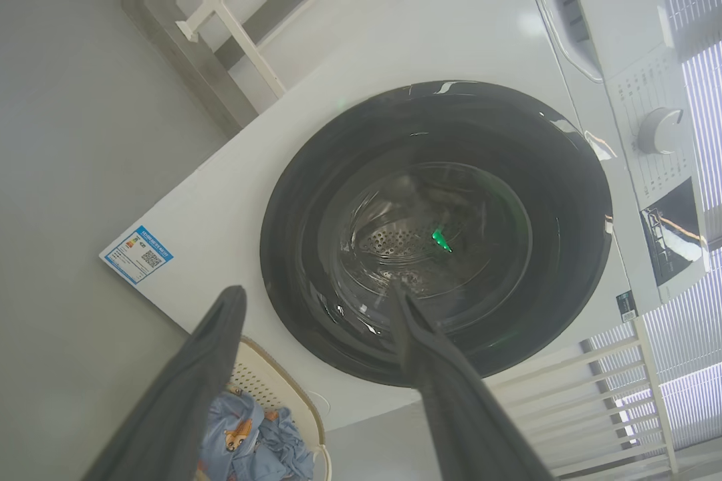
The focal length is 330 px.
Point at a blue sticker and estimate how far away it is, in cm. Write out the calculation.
Pixel: (140, 254)
Endpoints: (124, 240), (152, 272)
Apparent size = sqrt((152 - 124)^2 + (272 - 240)^2) = 43 px
Actual size ≈ 6.4 cm
Distance = focal length * actual size / apparent size = 330 * 6.4 / 43 = 49.1 cm
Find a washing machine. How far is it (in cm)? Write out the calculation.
Pixel: (430, 172)
Endpoints: (121, 275), (683, 111)
Apparent size = sqrt((683 - 121)^2 + (275 - 111)^2) = 585 px
Actual size ≈ 77.3 cm
Distance = focal length * actual size / apparent size = 330 * 77.3 / 585 = 43.6 cm
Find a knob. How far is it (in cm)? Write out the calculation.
Pixel: (660, 125)
Endpoints: (657, 153), (662, 107)
Apparent size = sqrt((662 - 657)^2 + (153 - 107)^2) = 46 px
Actual size ≈ 5.0 cm
Distance = focal length * actual size / apparent size = 330 * 5.0 / 46 = 35.9 cm
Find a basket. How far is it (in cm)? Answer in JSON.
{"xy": [259, 376], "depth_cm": 57.2}
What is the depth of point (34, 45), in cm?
64.0
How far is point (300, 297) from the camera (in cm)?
49.0
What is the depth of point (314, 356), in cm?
58.7
